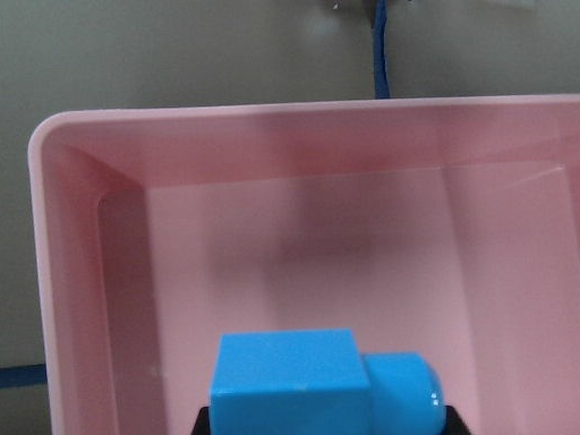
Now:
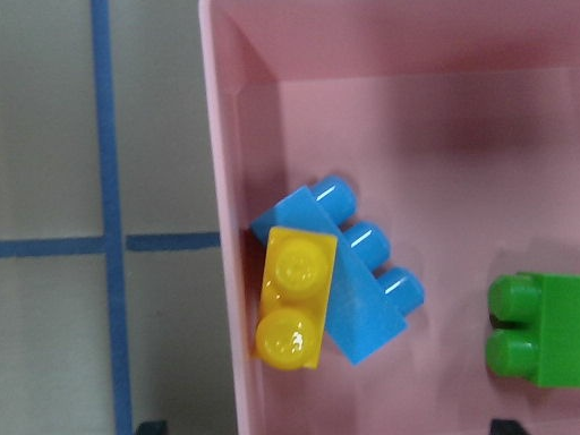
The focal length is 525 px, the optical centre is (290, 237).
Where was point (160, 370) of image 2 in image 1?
out of view
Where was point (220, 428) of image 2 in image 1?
out of view
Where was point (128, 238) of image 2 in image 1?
out of view
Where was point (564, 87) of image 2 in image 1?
[439, 183]
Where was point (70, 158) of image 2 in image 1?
out of view
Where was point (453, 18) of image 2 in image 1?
[325, 136]
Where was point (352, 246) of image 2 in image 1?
hidden
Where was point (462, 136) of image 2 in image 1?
[343, 236]
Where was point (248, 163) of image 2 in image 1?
[112, 278]
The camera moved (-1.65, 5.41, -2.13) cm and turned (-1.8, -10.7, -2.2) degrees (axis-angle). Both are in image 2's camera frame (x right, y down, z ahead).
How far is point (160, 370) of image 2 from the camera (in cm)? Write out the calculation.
Match in image 1: out of view, so can't triangulate
Depth by eye ≈ 30.5 cm
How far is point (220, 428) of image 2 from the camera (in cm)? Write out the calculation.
Match in image 1: out of view, so can't triangulate
Depth by eye ≈ 30.6 cm
